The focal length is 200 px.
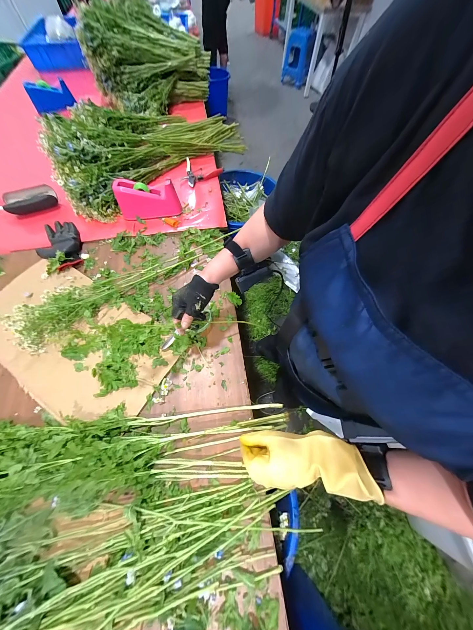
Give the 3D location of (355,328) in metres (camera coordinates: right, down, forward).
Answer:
(0.113, 0.013, 0.195)

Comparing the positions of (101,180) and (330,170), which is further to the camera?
(101,180)

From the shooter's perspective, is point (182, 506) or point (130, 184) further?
point (130, 184)

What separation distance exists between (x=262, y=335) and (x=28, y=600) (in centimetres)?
120.6

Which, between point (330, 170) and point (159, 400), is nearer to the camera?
point (330, 170)

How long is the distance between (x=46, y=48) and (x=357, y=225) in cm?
258.8

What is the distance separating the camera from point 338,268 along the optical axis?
207 millimetres

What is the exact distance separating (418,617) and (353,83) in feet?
5.172

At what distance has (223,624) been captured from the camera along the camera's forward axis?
0.337 metres

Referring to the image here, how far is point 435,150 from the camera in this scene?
0.139 m

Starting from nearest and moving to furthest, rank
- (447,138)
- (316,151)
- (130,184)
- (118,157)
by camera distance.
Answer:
(447,138)
(316,151)
(130,184)
(118,157)

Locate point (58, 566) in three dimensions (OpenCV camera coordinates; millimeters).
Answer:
(-301, 428, 347)

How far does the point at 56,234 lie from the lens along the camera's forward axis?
2.279 feet

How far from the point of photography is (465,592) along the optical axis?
85.2 centimetres

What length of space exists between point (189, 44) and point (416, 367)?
1928 millimetres

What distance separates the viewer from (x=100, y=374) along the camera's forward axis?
1.623ft

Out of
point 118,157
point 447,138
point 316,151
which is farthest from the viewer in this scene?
point 118,157

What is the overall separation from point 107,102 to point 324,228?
1713 mm

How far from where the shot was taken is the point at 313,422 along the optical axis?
45.09 inches

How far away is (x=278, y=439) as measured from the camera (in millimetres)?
365

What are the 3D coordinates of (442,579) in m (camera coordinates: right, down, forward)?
(0.862, 1.110, 0.859)

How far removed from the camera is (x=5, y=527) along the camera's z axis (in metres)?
0.365

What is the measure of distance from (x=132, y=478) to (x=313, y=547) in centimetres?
102.9
